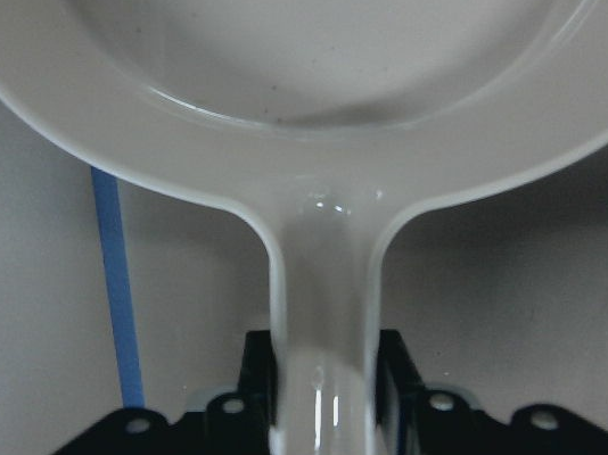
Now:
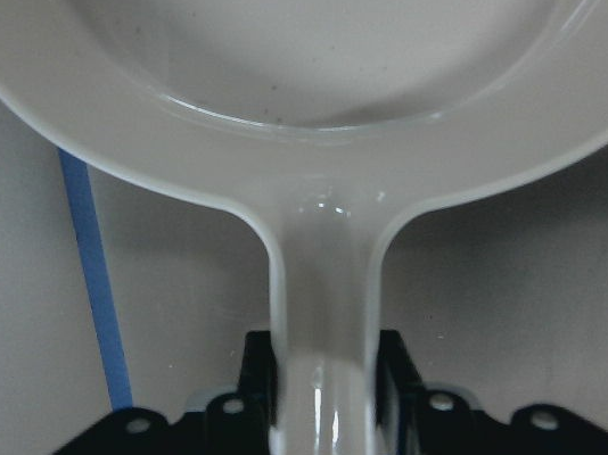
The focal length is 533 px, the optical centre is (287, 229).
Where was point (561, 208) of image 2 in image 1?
[570, 214]
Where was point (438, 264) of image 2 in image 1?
[448, 265]
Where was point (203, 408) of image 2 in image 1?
on the gripper
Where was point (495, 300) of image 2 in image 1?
[503, 304]
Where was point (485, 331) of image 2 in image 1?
[492, 334]
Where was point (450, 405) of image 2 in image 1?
on the gripper
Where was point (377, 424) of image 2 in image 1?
on the gripper
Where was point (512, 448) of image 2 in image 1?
on the gripper
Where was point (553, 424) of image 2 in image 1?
on the gripper
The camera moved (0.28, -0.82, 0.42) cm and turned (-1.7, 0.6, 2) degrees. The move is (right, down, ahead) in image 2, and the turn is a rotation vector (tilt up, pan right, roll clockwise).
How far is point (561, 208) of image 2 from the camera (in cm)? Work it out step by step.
In image 1: (570, 214)
Lens distortion: small
Corrected for the turn = (570, 214) rotated by (1.7, -0.6, -2) degrees = (562, 189)
Shift in y = 189 − 208 = -19 px
Pixels from centre = 189 − 229 = -40 px
Depth = (focal length × move down − pixels from centre × move ahead) / shift = (533 × (-0.82) − (-40) × 0.42) / (-19) = (-437.06 − (-16.8)) / (-19) = -420.26 / (-19) = 22.1 cm
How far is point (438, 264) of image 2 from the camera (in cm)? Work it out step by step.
In image 1: (448, 265)
Lens distortion: small
Corrected for the turn = (448, 265) rotated by (1.7, -0.6, -2) degrees = (443, 244)
Shift in y = 244 − 264 = -20 px
Pixels from centre = 244 − 229 = 15 px
Depth = (focal length × move down − pixels from centre × move ahead) / shift = (533 × (-0.82) − 15 × 0.42) / (-20) = (-437.06 − 6.3) / (-20) = -443.36 / (-20) = 22.2 cm
